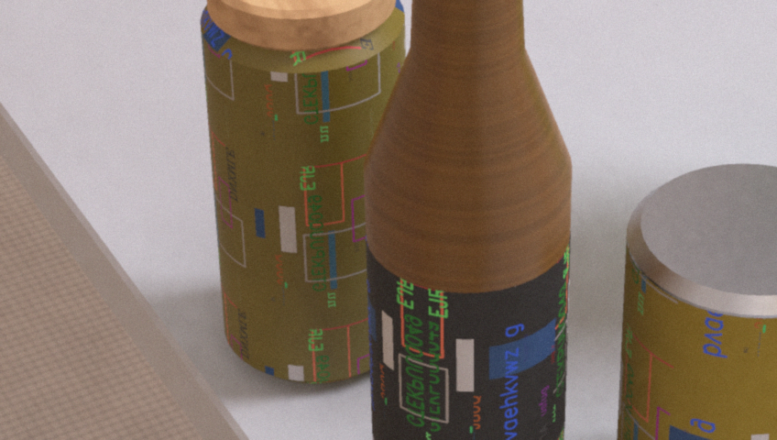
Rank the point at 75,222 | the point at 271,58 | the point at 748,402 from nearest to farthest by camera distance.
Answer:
the point at 748,402 → the point at 271,58 → the point at 75,222

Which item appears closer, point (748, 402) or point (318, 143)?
point (748, 402)

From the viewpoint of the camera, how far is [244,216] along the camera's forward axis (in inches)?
30.71

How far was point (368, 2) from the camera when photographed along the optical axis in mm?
737

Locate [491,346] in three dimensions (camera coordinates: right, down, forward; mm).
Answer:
(30, 37, 684)

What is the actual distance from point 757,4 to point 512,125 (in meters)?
0.390

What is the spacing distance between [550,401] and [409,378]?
4.5 centimetres

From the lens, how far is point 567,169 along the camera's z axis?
0.675 metres

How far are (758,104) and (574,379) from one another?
0.622ft

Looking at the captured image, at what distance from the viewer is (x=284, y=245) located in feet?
2.555

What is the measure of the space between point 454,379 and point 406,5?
35.9 centimetres

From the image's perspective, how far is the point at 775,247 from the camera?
2.280 ft

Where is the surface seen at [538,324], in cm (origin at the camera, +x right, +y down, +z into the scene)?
(4.3, 3.0, 68.8)

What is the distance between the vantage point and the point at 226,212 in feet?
2.584

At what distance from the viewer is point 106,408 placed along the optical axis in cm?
206.0

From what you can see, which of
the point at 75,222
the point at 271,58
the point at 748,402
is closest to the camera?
the point at 748,402

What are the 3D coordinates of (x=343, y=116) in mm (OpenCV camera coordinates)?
(-14, -33, 751)

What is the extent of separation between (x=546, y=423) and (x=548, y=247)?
67mm

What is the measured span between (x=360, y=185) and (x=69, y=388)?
4.429 ft

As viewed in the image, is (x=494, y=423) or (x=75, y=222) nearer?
(x=494, y=423)

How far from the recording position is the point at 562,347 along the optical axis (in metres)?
0.707

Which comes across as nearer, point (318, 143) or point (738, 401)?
point (738, 401)

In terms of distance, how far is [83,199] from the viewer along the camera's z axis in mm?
911
